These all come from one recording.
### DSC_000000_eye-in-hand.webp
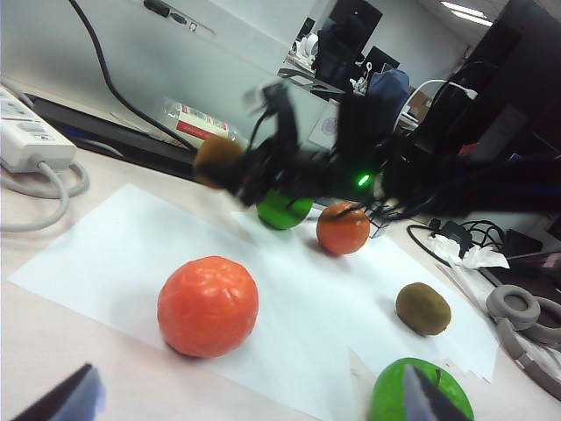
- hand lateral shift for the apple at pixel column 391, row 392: 9.1 centimetres to the right.
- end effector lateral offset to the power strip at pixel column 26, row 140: 23.1 centimetres to the left.
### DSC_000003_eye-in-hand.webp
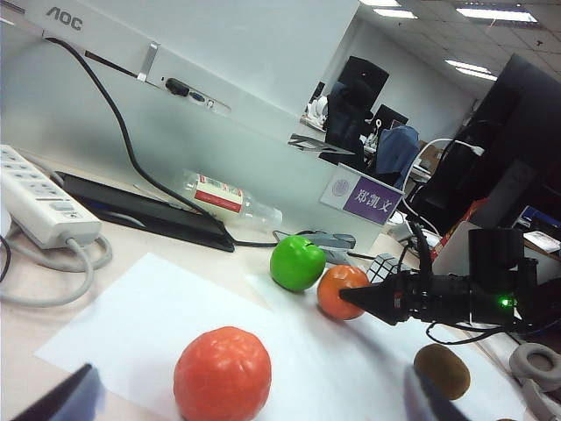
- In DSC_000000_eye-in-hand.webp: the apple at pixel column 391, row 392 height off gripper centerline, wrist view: 20.5 centimetres down.
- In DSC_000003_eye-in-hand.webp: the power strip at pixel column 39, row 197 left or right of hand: Left.
